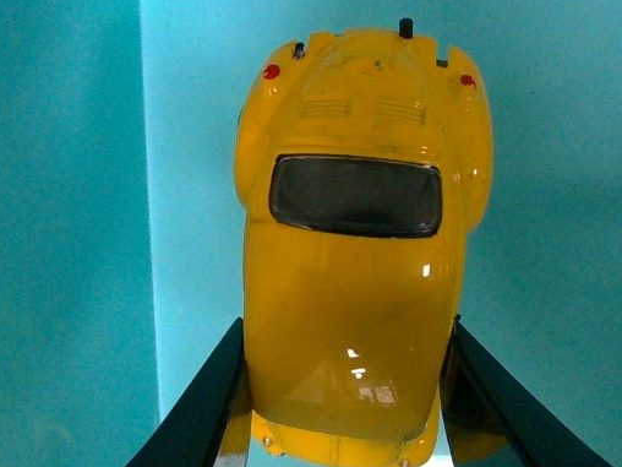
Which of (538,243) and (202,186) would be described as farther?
(202,186)

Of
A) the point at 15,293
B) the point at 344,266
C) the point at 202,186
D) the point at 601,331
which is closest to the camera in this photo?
the point at 344,266

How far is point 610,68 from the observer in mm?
163

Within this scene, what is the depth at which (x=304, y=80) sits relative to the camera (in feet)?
0.27

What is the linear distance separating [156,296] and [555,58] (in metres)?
0.17

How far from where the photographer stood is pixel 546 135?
0.17 meters

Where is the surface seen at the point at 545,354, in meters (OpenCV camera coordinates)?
(0.078, 0.040, 0.167)

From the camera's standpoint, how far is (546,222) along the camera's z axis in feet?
0.55

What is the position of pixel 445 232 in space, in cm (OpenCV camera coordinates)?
(2.0, 0.0, 7.3)

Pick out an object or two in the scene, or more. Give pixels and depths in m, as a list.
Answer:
- yellow beetle toy (359,287): 0.073 m

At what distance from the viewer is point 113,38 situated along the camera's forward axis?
184 millimetres

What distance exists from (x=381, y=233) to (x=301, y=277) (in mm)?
14

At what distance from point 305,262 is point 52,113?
0.411 ft

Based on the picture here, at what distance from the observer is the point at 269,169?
3.01 inches

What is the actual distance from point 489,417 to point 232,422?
3.9cm

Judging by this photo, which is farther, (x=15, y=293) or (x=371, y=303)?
(x=15, y=293)

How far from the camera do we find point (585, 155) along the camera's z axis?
16.5 cm

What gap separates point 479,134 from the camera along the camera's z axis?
0.275 ft
